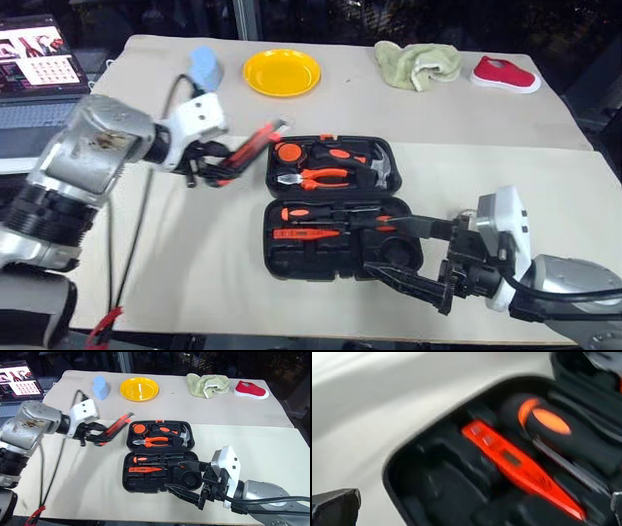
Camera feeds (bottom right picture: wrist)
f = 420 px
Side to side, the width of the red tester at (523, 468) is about 0.018 meters.
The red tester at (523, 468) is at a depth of 0.241 meters.
